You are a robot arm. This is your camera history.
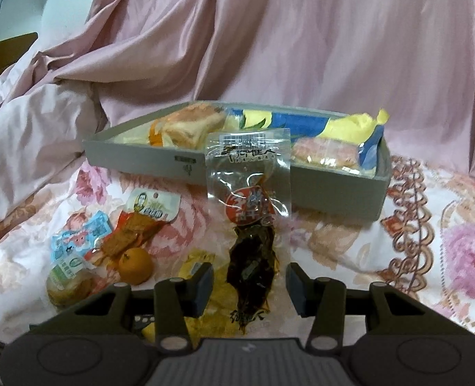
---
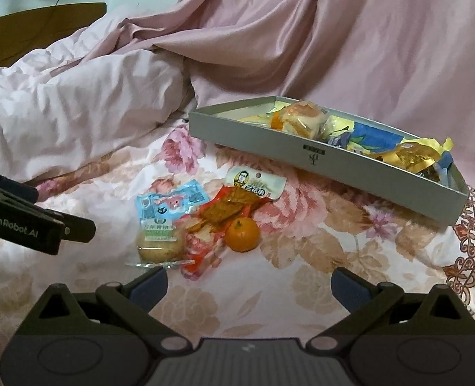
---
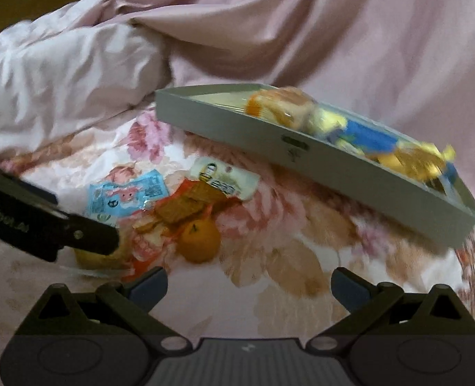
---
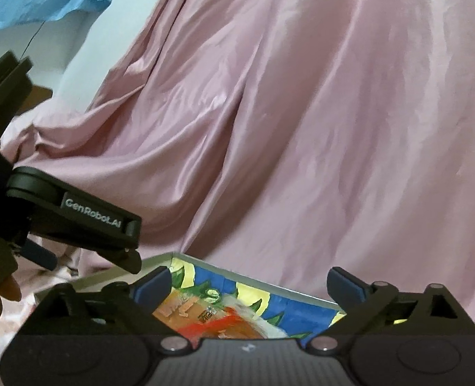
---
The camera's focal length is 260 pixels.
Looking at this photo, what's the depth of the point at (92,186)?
31.9 cm
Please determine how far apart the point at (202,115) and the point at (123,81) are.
18.2 cm
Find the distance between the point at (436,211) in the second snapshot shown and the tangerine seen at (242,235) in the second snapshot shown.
19.3 cm
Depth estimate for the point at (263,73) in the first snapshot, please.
49.5 cm
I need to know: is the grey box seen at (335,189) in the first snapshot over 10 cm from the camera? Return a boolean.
true
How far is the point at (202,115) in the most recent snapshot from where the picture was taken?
41.0 cm
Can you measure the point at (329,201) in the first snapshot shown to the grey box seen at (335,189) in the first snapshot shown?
1.3 cm
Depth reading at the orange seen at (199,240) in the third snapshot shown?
19.9 cm
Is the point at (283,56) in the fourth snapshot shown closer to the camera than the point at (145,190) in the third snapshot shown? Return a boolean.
false
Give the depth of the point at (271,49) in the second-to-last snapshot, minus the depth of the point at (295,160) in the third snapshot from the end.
16.0 cm
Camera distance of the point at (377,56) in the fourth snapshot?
37.6 cm
